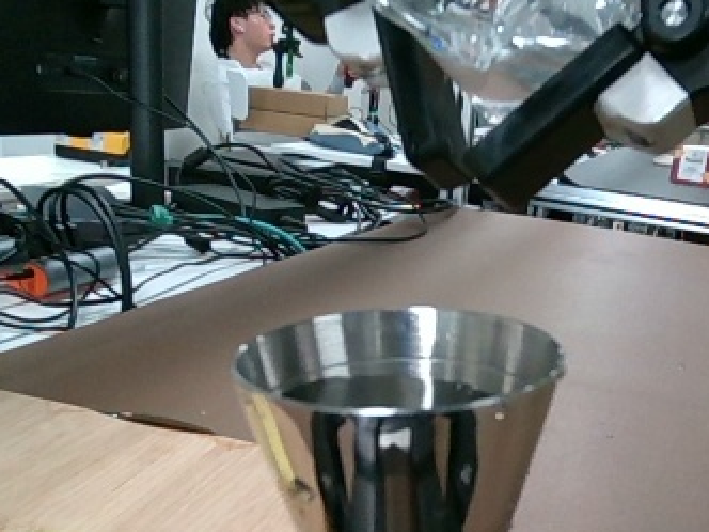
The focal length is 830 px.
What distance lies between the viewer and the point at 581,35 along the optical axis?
0.18 metres

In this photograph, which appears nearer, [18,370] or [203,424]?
[203,424]

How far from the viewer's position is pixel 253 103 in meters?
2.71

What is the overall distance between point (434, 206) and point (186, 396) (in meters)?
0.94

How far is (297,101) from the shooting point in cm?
265.4

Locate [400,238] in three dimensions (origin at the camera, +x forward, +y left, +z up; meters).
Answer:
(1.117, -0.064, 0.036)

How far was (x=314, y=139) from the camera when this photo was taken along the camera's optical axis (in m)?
2.27

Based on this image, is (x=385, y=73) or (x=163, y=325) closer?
(x=385, y=73)

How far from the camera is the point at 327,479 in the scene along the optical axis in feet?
0.34

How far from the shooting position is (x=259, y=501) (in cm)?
38.3

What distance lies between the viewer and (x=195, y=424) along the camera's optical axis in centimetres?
50.2

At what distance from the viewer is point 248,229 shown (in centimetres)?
101.7

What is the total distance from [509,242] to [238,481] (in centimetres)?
83.4

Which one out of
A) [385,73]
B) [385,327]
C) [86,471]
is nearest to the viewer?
[385,327]

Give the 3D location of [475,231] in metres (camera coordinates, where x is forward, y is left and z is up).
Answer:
(1.228, -0.181, 0.050)

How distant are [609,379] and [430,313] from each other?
536 mm

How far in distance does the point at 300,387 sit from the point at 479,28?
0.10 metres
